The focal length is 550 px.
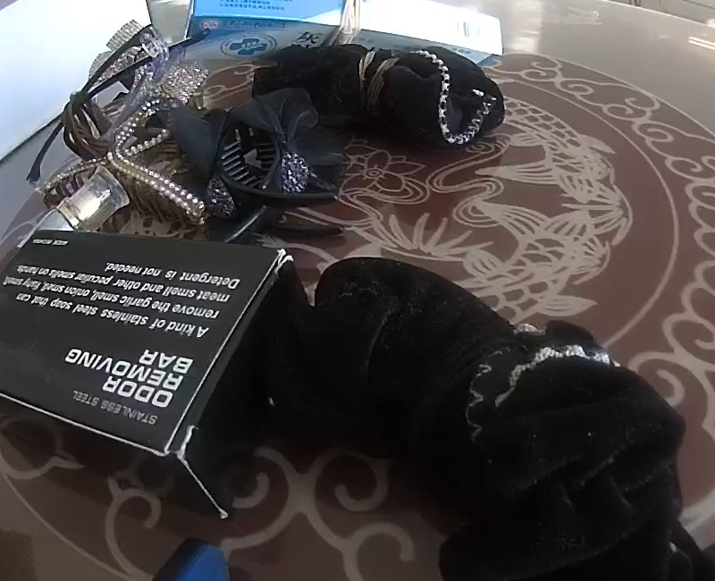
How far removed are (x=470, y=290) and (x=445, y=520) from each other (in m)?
0.07

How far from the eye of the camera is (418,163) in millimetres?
220

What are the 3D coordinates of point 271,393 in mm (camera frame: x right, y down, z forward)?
(-20, 23, 125)

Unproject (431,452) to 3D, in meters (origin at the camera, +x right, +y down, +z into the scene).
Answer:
(0.015, 0.033, 0.107)

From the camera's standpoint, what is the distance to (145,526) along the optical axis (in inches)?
4.83

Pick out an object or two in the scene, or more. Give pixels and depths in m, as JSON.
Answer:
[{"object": "black box", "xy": [124, 346], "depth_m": 0.118}, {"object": "black velvet scrunchie", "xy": [535, 444], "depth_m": 0.088}, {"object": "black bow clip", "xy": [258, 158], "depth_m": 0.199}]

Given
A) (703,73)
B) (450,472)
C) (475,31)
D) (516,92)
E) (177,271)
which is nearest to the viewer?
(450,472)

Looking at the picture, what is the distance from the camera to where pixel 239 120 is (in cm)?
20.7

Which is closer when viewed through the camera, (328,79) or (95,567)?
(95,567)

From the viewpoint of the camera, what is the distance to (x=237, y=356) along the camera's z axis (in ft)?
0.38

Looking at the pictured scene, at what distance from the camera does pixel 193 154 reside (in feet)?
0.66

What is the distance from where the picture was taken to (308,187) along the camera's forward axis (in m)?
0.20

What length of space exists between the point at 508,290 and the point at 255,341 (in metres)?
0.08

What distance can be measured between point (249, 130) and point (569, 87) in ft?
0.56

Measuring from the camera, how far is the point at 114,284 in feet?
0.44

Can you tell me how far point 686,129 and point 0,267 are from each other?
1.102 feet

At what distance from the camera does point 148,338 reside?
118mm

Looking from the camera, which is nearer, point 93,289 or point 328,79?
point 93,289
